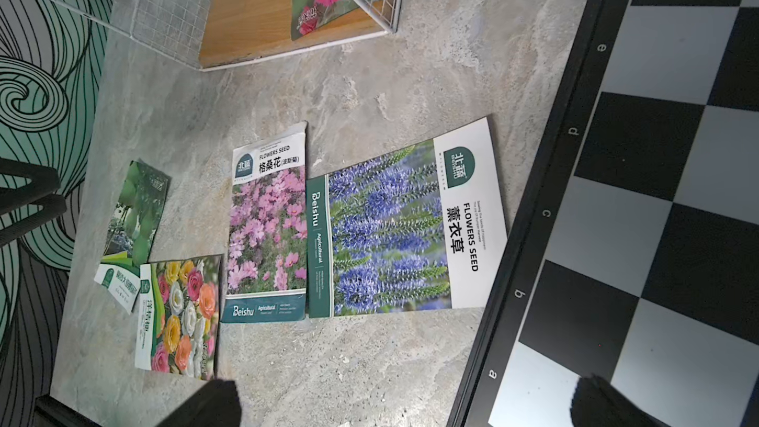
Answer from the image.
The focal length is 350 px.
Question: how far are the fingertips from the black-framed chessboard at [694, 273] (m)?
Answer: 0.129 metres.

